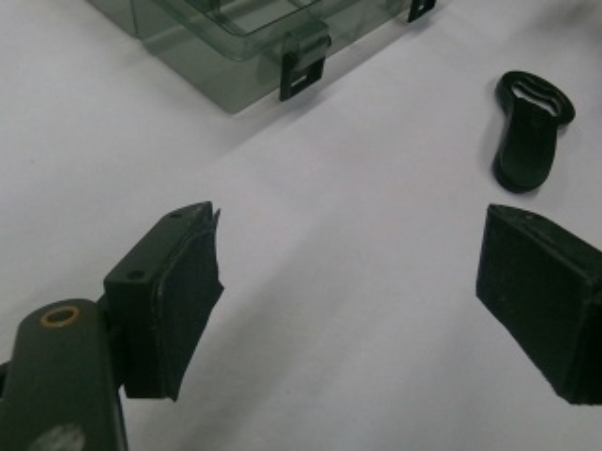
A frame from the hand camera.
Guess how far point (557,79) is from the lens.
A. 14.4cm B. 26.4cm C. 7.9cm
B
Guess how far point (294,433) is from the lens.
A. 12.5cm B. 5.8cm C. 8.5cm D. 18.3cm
A
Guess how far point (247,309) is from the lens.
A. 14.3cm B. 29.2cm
A
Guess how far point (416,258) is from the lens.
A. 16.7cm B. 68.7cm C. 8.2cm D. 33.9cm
A
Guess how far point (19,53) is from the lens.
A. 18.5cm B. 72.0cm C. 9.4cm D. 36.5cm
A
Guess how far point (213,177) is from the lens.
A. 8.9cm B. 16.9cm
B
